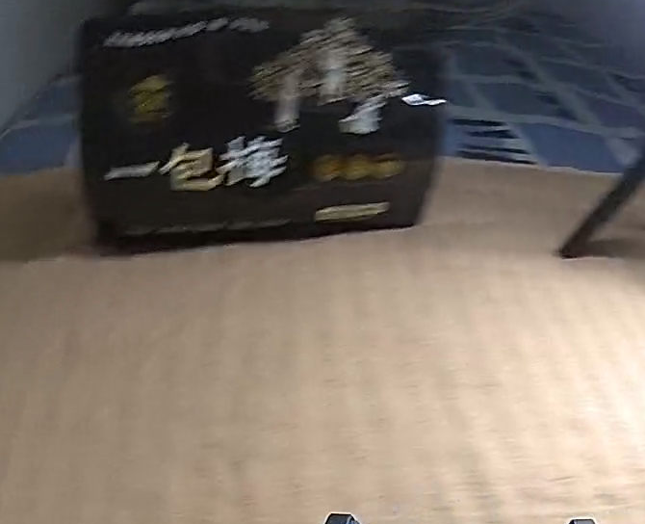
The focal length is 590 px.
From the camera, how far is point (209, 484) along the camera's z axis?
0.818 ft

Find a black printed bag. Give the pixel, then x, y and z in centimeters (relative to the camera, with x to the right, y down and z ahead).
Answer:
(263, 142), at (-3.9, -7.7, 37.4)

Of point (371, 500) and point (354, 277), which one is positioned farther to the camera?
point (354, 277)

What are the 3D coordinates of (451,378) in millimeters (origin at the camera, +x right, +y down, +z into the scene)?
(69, 61, 306)

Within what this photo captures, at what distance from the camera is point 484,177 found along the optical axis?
49.4 centimetres

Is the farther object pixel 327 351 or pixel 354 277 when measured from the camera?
pixel 354 277

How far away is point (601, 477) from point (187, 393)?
0.213m

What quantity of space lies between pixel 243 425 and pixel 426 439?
9.0 cm

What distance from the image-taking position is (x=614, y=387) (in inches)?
11.90

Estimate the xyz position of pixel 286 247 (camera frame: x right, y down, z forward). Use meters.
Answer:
(-0.024, -0.010, 0.400)

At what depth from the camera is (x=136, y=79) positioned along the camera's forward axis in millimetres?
342

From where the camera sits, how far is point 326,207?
1.307 feet

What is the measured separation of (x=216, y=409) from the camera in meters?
0.285

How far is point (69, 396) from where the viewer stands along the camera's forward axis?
0.943 ft

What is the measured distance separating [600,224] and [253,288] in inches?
9.86

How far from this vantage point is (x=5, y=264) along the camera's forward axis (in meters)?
0.377

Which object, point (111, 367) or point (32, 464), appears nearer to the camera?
point (32, 464)

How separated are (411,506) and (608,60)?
43.14 inches
